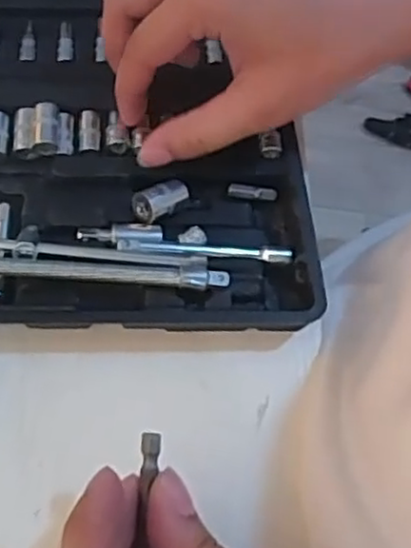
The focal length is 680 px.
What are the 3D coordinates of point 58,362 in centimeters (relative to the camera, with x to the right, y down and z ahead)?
(-6.3, 3.7, 29.7)

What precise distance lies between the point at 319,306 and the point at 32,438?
5.12 inches

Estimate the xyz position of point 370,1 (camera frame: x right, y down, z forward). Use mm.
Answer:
(66, -110, 270)

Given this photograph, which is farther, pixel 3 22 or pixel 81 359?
pixel 3 22

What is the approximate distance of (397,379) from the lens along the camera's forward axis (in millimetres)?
284

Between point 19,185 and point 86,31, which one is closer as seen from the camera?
point 19,185

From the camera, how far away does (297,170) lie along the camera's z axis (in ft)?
1.05

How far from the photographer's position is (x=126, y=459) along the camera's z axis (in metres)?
0.29

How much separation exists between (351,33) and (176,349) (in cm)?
15.2

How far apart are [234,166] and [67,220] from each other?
83 millimetres

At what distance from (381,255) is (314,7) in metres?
0.13

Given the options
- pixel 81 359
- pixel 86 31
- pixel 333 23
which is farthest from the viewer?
pixel 86 31

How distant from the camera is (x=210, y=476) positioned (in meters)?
0.29

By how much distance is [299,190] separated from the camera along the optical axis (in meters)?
0.32

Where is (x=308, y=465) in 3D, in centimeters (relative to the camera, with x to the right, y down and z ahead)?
(3.9, 7.2, 28.9)

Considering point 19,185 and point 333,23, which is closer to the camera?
point 333,23

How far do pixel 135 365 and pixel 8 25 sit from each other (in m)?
0.20

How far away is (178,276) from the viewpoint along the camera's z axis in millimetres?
291

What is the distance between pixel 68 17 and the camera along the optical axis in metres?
0.35

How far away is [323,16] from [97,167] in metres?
0.12

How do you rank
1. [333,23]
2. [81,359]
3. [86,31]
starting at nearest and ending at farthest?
[333,23] < [81,359] < [86,31]

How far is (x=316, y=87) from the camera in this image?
0.28 m

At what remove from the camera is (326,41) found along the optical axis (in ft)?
0.90
